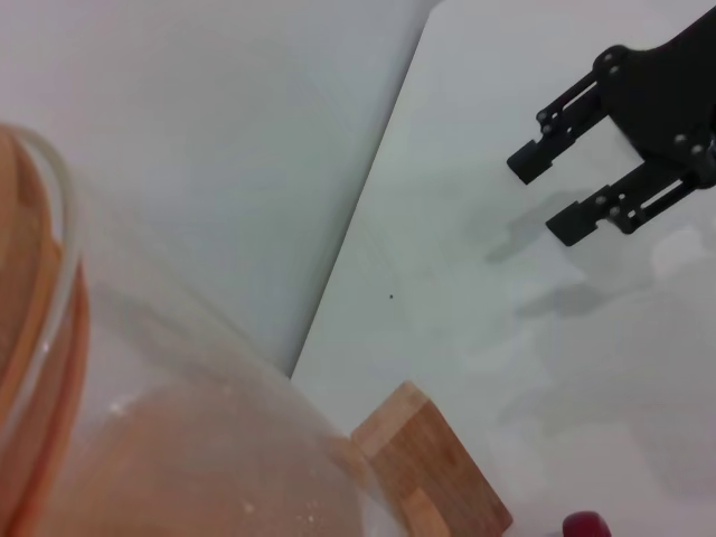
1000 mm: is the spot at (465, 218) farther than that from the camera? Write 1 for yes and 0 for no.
0
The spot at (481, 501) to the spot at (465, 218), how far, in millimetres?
~229 mm
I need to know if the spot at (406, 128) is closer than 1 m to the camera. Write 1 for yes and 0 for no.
1
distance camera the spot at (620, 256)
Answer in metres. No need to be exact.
~0.43 m
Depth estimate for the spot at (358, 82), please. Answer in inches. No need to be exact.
~23 in
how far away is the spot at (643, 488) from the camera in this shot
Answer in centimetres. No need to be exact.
~34 cm
